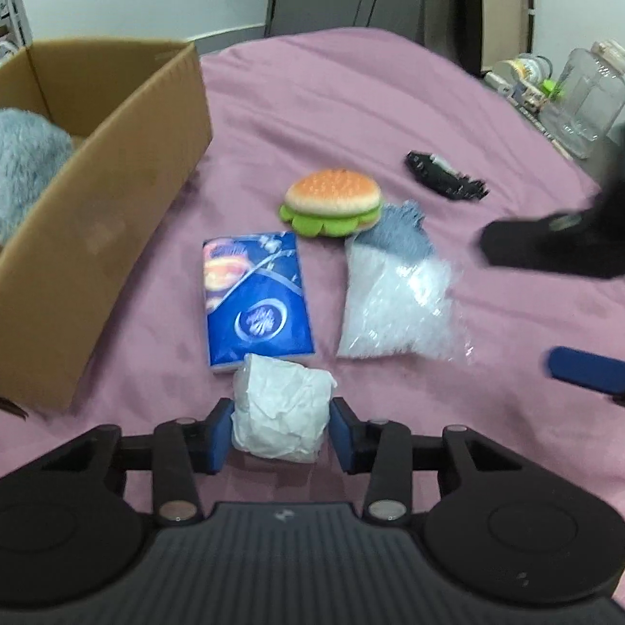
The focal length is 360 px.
Question: How wide is the toy hamburger where the fingers would close on it? (Unit: centimeters)
Answer: 5.9cm

Question: In this picture, how far from the camera is the cardboard box? (Unit: centimeters)
Answer: 14.2cm

Question: Identify whichever of the crumpled white wad and the pink bedsheet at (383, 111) lies farther from the camera.
Answer: The pink bedsheet

